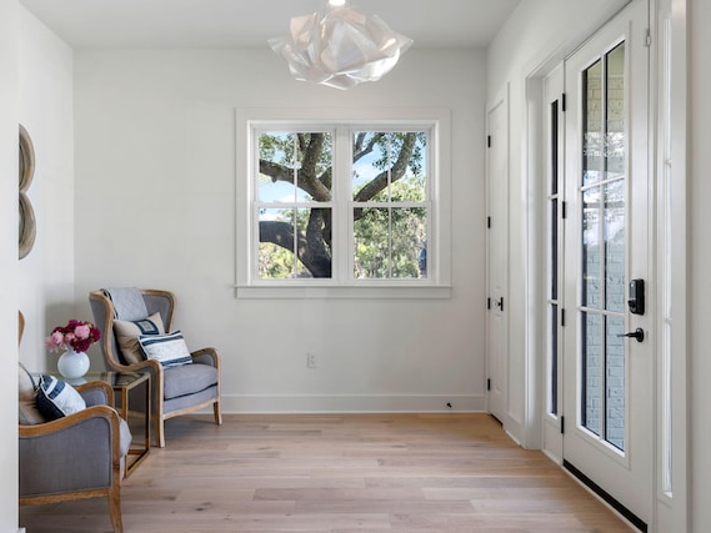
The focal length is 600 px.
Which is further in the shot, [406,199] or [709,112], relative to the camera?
[406,199]

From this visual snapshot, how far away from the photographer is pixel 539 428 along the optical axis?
3.76 meters

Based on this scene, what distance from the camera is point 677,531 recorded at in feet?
6.67

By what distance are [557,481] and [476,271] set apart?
1.90m

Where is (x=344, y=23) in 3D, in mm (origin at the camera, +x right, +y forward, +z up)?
(-49, 2625, 1075)

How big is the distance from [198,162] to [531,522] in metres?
3.46

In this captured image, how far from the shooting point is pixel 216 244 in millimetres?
4700

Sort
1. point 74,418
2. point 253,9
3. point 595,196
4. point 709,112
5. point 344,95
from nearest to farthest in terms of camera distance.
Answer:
point 709,112, point 74,418, point 595,196, point 253,9, point 344,95

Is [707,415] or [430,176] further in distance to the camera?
[430,176]

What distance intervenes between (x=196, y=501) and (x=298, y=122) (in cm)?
296

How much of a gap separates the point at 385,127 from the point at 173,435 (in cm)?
283

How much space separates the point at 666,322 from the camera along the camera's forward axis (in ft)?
7.84

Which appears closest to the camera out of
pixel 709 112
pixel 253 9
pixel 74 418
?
pixel 709 112

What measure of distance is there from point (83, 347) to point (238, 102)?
7.40ft

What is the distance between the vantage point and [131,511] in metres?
2.81

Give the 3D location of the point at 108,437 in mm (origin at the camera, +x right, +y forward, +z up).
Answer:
(-1041, 2503, -721)

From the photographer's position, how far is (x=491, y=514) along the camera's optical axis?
276 cm

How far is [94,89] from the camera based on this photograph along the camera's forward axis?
464cm

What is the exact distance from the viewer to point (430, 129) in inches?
190

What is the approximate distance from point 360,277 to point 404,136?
3.97 feet

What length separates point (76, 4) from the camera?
12.7ft

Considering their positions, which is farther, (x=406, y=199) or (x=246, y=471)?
(x=406, y=199)

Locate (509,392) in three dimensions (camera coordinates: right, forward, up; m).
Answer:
(1.07, 4.15, -0.88)
